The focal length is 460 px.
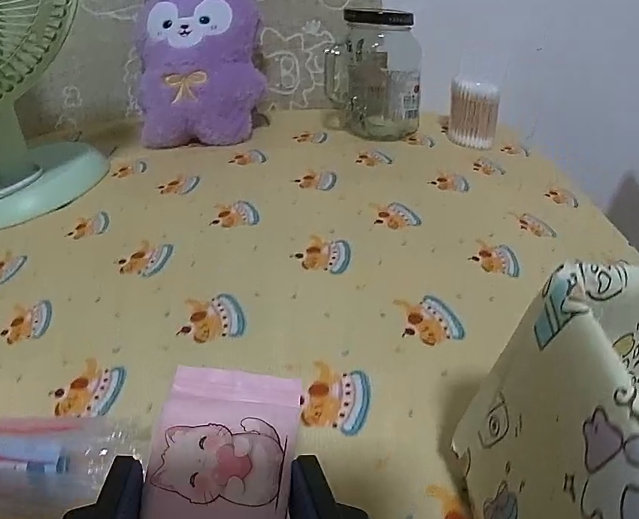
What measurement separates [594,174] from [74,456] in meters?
0.78

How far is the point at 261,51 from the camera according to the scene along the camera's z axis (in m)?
0.53

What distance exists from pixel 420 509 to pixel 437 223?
0.22 m

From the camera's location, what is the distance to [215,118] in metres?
0.45

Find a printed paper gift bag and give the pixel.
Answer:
(631,453)

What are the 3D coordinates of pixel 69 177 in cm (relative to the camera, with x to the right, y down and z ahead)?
(-22.6, -8.6, 38.5)

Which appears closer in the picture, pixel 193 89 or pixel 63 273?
pixel 63 273

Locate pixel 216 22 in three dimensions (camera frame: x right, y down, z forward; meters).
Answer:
(-0.089, -0.247, 0.424)

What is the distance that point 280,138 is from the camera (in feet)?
1.57

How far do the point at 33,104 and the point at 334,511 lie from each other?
617mm

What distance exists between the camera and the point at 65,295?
0.842 feet

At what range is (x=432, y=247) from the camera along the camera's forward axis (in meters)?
0.31

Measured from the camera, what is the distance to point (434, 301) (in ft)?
0.85

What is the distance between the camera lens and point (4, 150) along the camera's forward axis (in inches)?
14.38

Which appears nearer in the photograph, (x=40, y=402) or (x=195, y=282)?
(x=40, y=402)

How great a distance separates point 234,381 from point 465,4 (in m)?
0.58

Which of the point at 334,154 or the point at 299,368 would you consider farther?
the point at 334,154

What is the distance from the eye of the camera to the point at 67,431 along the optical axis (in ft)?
0.53
